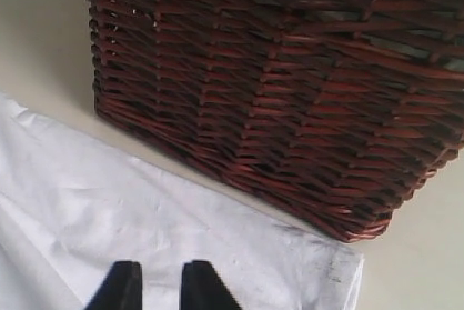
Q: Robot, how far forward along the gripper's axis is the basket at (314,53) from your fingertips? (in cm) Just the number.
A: 21.5
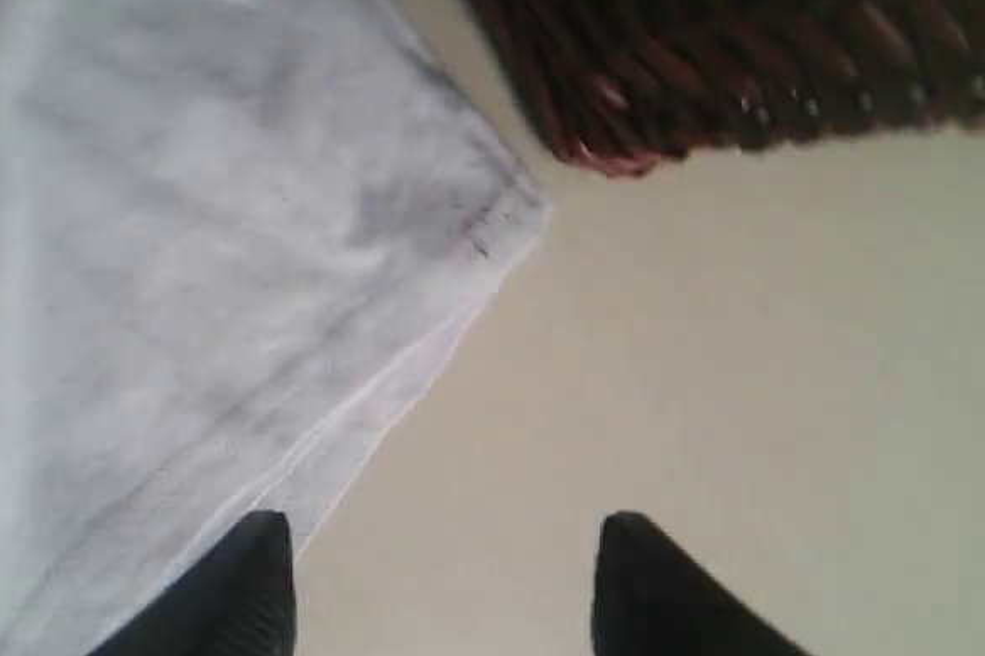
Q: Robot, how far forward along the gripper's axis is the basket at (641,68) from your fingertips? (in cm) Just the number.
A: 15.9
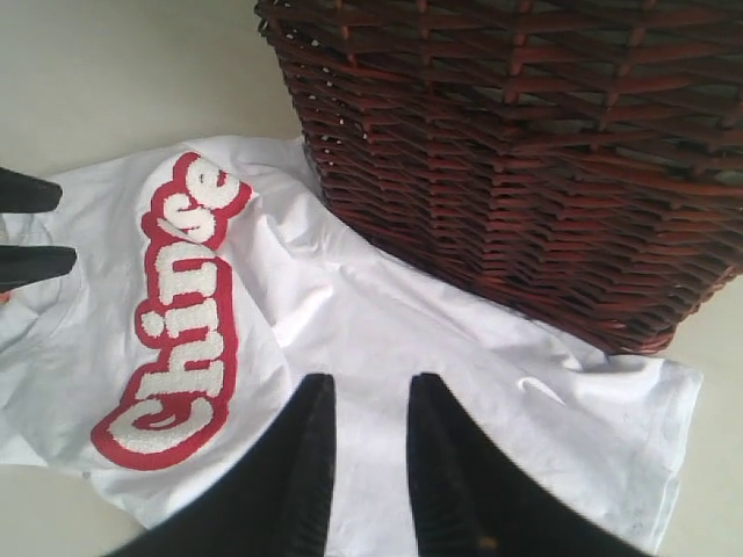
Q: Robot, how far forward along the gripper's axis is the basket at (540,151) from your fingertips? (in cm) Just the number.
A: 15.9
